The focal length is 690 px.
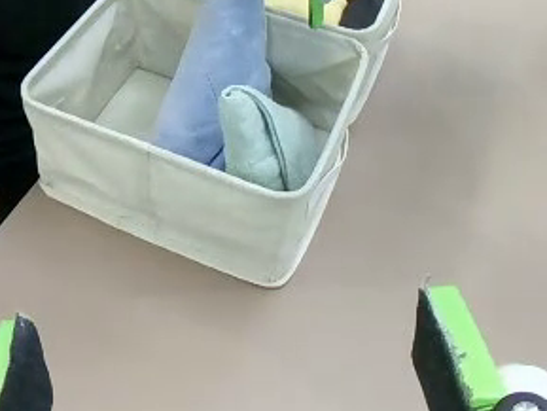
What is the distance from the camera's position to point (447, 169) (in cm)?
76.4

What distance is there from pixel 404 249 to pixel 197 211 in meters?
0.229

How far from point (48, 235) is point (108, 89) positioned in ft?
0.617

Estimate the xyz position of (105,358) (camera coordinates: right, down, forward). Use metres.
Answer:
(-0.146, 0.139, 0.589)

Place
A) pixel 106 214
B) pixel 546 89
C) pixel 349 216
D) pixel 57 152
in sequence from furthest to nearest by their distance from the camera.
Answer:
1. pixel 546 89
2. pixel 349 216
3. pixel 106 214
4. pixel 57 152

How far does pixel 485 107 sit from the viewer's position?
0.831 metres

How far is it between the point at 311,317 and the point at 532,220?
28.5 centimetres

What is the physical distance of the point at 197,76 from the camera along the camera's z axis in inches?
24.32

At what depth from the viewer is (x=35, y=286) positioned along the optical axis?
61.9 cm

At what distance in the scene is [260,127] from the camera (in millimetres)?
558

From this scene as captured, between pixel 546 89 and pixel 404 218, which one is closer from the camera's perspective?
pixel 404 218

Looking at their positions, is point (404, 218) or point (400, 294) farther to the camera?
point (404, 218)

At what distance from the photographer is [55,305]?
612 mm

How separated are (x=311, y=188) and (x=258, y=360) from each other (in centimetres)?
16.6

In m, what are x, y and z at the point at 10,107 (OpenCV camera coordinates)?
(-0.336, -0.123, 0.827)

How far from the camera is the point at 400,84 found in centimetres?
83.6

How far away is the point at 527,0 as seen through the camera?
982 mm

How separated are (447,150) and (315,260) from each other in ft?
0.732

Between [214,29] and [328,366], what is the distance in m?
0.322

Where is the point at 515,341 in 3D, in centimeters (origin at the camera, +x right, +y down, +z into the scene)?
(24.2, 13.7, 64.7)

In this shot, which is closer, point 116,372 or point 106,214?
point 116,372

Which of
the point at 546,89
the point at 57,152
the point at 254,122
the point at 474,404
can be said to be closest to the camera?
the point at 474,404

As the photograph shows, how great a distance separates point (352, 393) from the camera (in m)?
0.601
